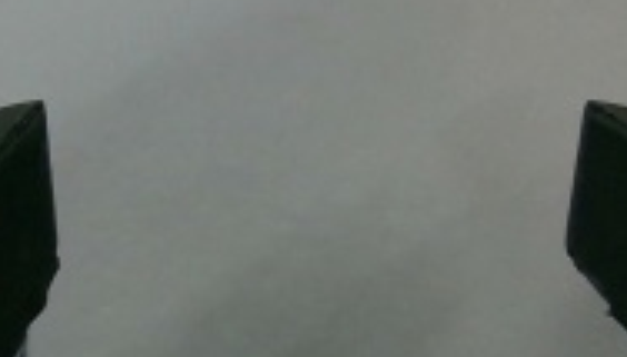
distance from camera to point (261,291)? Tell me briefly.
Close to 14.4 centimetres.
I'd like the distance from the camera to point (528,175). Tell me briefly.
About 15.0 centimetres from the camera.
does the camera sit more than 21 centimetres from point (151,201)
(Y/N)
N
